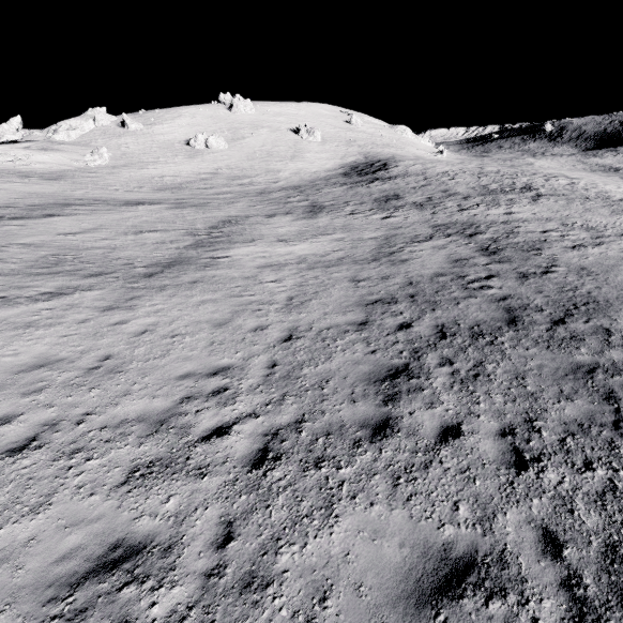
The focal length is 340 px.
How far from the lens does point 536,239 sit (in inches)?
676

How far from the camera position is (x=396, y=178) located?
44065 millimetres

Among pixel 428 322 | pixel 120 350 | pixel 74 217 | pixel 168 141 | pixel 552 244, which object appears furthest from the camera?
pixel 168 141

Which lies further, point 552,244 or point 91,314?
point 552,244

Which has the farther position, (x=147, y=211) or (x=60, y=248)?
(x=147, y=211)

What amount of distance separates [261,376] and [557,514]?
5.62m

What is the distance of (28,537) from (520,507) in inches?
260

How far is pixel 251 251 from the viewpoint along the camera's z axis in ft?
57.0

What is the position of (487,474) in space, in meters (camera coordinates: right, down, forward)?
(2.66, 2.47, 5.11)

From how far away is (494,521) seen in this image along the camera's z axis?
4.44 meters

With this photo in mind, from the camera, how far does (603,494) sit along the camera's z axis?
4732 mm

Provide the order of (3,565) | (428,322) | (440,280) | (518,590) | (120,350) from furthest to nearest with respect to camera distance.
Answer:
(440,280), (428,322), (120,350), (3,565), (518,590)

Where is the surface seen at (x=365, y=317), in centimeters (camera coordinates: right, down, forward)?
(163, 19, 1033)

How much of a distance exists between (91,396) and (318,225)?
1837 cm

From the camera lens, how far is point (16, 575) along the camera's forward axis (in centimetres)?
399

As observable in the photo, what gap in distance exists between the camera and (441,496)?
15.8ft

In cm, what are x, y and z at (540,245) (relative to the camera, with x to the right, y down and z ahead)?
(1065, -305, 1615)

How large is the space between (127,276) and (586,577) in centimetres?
1498

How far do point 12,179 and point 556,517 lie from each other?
55.1m

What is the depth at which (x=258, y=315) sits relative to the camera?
35.2 feet

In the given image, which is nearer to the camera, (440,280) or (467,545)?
(467,545)

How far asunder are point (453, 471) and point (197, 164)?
65995mm

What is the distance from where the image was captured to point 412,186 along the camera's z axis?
121 feet
